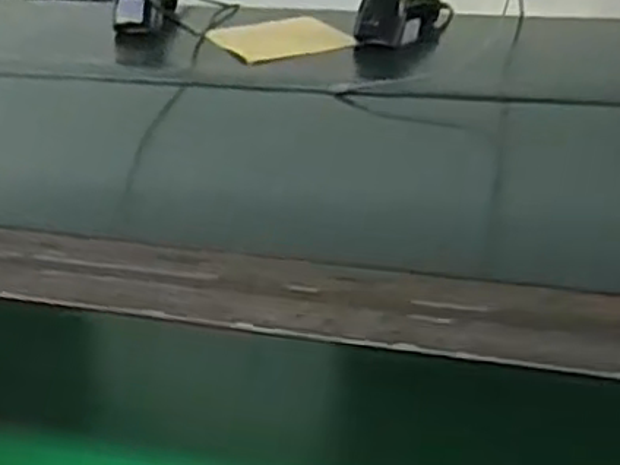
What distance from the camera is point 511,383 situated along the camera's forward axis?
4.529 feet

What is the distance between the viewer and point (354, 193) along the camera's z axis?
135.3 cm

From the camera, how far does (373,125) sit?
4.339ft

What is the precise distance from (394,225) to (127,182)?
41.3cm

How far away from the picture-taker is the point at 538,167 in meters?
1.88

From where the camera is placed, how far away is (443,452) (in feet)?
4.70

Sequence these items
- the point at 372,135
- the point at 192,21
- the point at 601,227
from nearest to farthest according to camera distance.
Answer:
the point at 372,135 < the point at 192,21 < the point at 601,227

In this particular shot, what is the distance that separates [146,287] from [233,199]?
0.65m

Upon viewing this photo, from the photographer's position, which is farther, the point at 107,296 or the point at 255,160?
the point at 255,160

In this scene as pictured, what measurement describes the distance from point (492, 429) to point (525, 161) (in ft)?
2.21

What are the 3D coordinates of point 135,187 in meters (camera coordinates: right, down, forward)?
(-0.268, -0.068, 1.342)

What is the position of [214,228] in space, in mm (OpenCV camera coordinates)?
(-149, -6, 1367)

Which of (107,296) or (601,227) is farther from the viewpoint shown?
(601,227)

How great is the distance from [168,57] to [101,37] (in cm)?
11.3

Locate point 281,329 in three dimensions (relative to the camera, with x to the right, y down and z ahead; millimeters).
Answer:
(-22, 74, 670)

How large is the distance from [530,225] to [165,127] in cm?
95.5

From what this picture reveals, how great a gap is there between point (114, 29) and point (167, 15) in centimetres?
15.7

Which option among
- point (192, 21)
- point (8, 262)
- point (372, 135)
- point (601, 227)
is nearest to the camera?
point (8, 262)

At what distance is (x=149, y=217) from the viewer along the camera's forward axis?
1356 millimetres

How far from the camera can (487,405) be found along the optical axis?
139.3 cm

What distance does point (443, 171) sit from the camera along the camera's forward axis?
1324 millimetres

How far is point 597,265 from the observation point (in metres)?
1.91

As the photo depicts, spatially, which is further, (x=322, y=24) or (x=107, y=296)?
(x=322, y=24)
